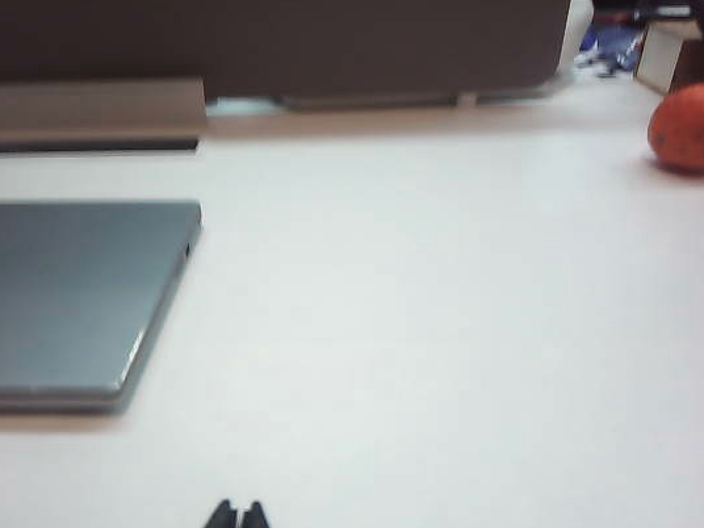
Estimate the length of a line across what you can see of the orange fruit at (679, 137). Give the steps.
True size ≈ 6.8 cm
Opposite edges: (679, 89), (679, 167)
Size in pixels = 167 − 89 = 78 px
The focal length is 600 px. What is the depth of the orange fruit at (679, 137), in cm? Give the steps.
Depth = focal length × true size ÷ size in pixels = 600 × 6.8 ÷ 78 = 52.3 cm
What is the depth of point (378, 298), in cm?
39.3
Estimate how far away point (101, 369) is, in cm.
31.0
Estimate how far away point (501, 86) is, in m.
0.717
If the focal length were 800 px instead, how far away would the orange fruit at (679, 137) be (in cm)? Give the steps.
Depth = focal length × true size ÷ size in pixels = 800 × 6.8 ÷ 78 = 69.7 cm
